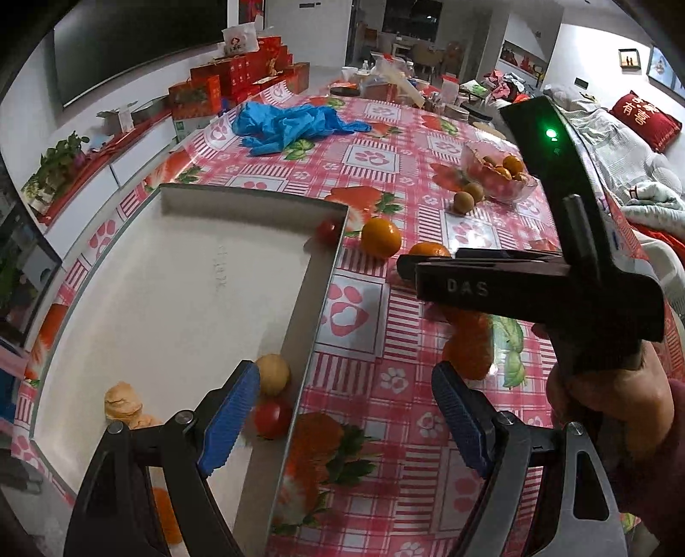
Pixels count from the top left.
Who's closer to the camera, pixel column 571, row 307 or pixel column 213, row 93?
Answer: pixel column 571, row 307
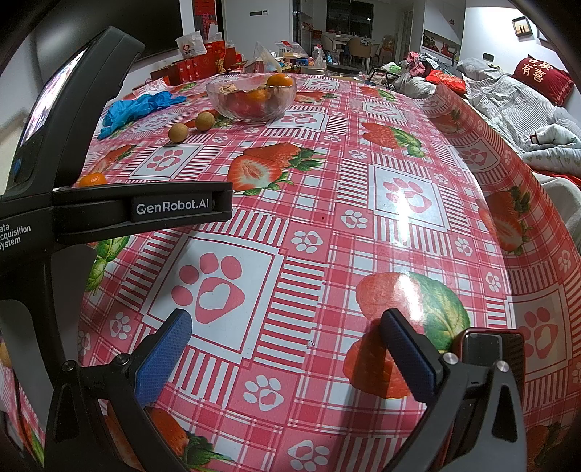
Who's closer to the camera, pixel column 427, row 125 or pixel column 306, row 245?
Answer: pixel column 306, row 245
